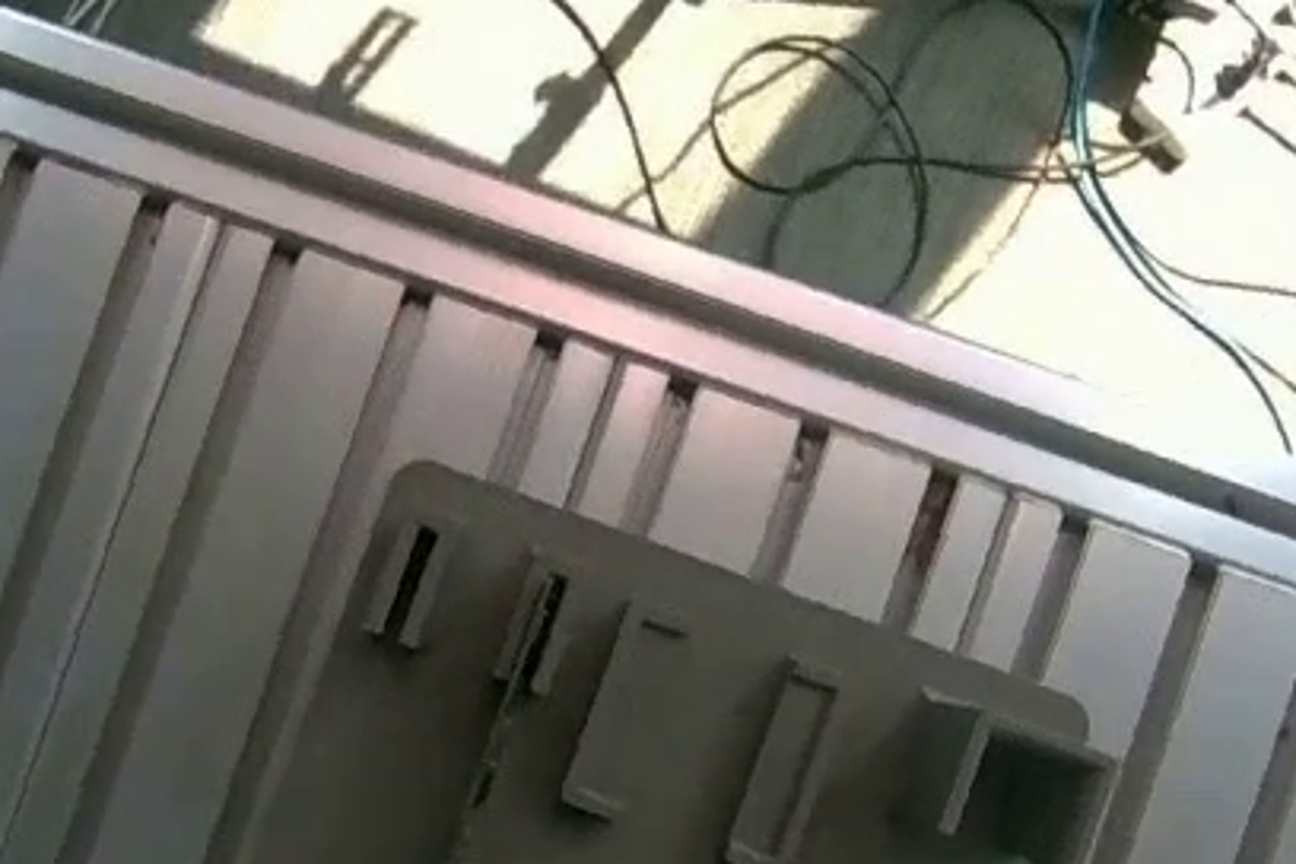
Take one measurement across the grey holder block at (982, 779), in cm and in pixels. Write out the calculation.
Real size ≈ 4.9 cm
Edges: (909, 756), (1100, 816)
Apparent size = √((1100 − 909)² + (816 − 756)²) = 200 px
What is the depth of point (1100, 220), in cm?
119.5
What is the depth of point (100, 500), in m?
0.355
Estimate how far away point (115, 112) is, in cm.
36.1
